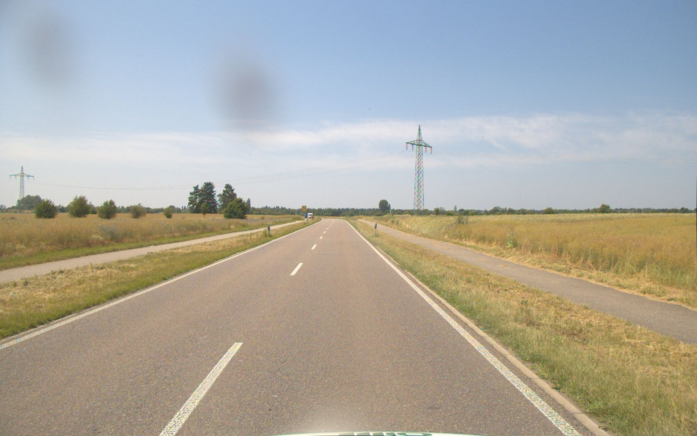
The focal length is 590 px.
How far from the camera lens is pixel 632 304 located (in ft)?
40.8

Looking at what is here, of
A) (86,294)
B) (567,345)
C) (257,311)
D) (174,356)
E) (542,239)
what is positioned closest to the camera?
(174,356)

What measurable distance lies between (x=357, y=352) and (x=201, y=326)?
2612 mm

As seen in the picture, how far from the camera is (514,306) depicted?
952 centimetres

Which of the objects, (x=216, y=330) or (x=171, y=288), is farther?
(x=171, y=288)

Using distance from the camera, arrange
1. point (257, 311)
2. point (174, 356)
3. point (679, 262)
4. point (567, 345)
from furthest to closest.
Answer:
point (679, 262), point (257, 311), point (567, 345), point (174, 356)

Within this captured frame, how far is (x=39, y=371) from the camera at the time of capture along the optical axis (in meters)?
5.73

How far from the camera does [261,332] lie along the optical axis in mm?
7617

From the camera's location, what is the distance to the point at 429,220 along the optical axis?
5998cm

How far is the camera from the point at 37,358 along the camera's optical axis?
6.33m

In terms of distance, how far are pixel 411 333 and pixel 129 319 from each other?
409 cm

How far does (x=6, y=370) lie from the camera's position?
19.1ft

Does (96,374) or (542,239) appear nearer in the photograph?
(96,374)

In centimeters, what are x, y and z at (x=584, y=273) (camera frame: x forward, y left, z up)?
(1839, -722, -178)

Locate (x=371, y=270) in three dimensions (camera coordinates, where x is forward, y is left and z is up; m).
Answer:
(16.54, -0.49, -1.49)

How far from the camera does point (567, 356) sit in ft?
20.1

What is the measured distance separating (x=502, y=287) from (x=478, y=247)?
59.1 ft

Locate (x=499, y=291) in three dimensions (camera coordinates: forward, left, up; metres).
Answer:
(12.62, -3.13, -1.58)

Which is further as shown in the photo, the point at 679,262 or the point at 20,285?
the point at 679,262

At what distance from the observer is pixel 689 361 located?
670cm

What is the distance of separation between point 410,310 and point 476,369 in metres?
3.61

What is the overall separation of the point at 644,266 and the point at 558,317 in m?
10.6

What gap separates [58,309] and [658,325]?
32.4 feet
